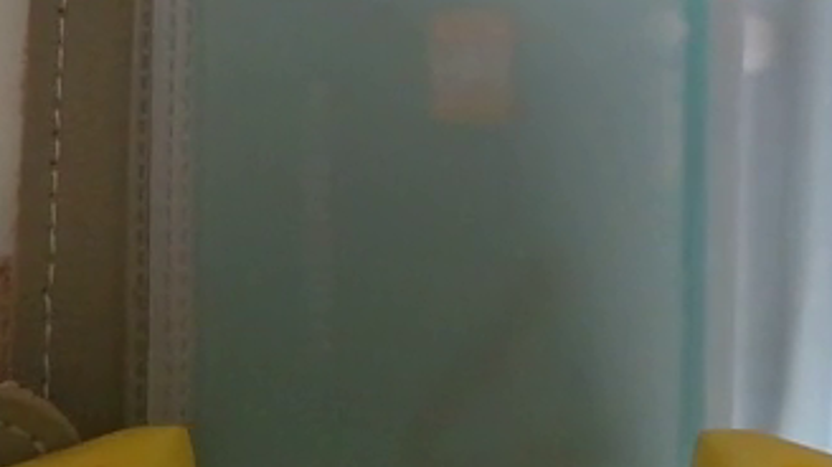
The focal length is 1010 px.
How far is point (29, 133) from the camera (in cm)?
9.7
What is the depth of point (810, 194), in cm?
11.4
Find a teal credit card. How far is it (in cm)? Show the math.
Location: (435, 260)
Edges: (132, 305), (703, 319)
Size in the image = sqrt((703 - 132)^2 + (319 - 305)^2) = 571 px
True size: about 6.0 cm
Distance from the camera = focal length * true size / size in the image = 1010 * 6.0 / 571 = 10.6 cm
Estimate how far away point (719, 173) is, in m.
0.111
